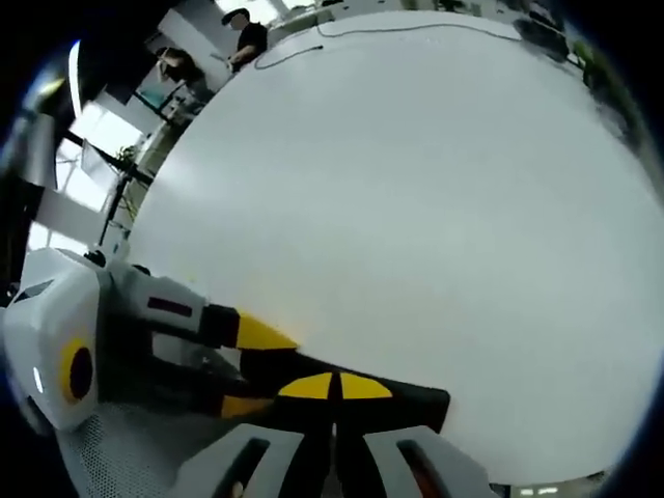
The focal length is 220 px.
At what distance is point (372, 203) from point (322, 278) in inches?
2.64

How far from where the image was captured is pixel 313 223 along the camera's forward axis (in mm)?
174

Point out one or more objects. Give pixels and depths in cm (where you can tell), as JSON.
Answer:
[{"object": "remote", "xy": [415, 399], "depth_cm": 10.1}, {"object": "thin cable", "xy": [387, 30]}]

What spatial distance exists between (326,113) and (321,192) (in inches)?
4.90

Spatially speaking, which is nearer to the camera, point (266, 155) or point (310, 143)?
point (310, 143)

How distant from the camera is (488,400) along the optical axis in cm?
9.0

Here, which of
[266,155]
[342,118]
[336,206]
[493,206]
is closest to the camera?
[493,206]

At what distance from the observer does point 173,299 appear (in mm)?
93

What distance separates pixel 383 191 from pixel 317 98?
20.1cm

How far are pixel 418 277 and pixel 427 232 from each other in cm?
3.1

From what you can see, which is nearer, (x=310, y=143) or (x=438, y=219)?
(x=438, y=219)

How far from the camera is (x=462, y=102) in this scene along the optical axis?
151 mm

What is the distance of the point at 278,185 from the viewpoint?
20.4 centimetres

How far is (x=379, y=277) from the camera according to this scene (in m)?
0.14

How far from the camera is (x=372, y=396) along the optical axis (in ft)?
0.26

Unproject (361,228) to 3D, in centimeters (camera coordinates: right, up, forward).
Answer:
(2.0, 2.8, 15.6)

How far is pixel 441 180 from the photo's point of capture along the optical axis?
0.14 m

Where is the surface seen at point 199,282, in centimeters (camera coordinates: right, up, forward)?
(-15.2, -1.7, 21.7)
